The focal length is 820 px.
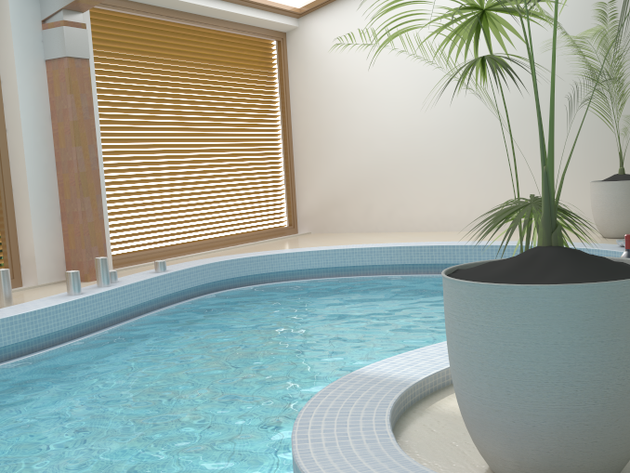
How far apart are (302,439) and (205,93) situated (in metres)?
8.89

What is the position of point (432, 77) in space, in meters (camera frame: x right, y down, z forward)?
(1.60, -2.16, 11.41)

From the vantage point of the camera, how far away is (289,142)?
12.5 metres

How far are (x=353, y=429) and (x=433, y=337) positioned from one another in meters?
3.10

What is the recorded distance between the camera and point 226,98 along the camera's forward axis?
454 inches

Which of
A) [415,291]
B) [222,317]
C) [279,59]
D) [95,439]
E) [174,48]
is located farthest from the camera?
[279,59]

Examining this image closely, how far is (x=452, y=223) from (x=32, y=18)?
6.10 metres

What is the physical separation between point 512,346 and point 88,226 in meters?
6.51

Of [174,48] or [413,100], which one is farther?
[413,100]

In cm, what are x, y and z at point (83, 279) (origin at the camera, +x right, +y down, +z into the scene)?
(-233, 43, 820)

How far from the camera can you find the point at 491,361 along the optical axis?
7.79 ft

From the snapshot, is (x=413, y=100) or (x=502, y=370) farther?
(x=413, y=100)

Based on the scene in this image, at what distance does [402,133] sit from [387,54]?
1.12 metres

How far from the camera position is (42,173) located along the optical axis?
806 cm

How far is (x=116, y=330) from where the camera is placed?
6.86 m

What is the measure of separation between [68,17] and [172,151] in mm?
2773

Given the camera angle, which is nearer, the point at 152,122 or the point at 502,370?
the point at 502,370

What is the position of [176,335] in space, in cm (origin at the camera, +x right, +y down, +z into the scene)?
(-110, 79, 648)

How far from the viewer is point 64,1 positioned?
7.91 metres

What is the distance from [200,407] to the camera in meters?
4.43

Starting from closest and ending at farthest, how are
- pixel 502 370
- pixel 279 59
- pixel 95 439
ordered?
pixel 502 370 → pixel 95 439 → pixel 279 59

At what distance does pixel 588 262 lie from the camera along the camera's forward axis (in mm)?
2450

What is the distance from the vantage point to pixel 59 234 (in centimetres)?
823
